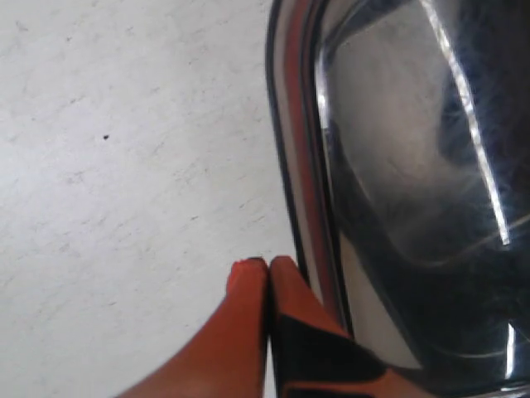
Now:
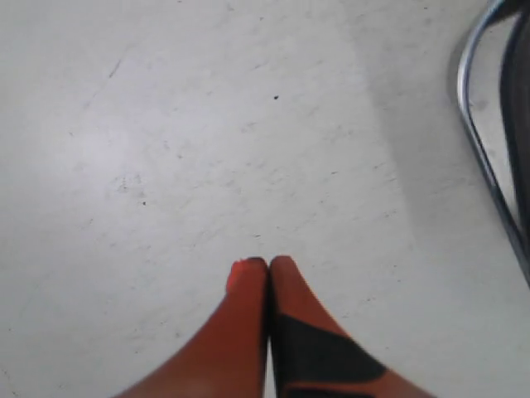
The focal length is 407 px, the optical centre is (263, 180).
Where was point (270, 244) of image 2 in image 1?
[129, 310]
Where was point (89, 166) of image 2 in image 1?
out of view
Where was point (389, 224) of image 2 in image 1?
hidden
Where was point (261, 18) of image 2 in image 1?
[66, 38]
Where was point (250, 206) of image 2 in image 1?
[97, 271]
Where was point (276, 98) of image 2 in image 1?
[105, 138]
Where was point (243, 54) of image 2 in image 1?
[51, 85]
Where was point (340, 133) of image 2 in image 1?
[195, 173]
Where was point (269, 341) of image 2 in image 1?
on the gripper
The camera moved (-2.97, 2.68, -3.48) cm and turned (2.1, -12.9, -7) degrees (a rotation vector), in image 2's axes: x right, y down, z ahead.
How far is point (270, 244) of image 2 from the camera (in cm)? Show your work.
In image 1: (129, 310)
Lens distortion: small
With the camera's turn undone = (129, 310) rotated by (-2.1, 12.9, 7) degrees = (209, 308)
Shift in y = 308 - 244 = 64 px
Pixels from centre = 308 - 180 = 128 px
Depth = (focal length × move down - pixels from centre × move ahead) / shift = (407 × 2.68 - 128 × (-3.48)) / 64 = (1090.76 - (-445.44)) / 64 = 1536.2 / 64 = 24.0 cm
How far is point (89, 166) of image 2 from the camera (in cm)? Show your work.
In image 1: out of view, so can't triangulate
Depth ≈ 24.5 cm
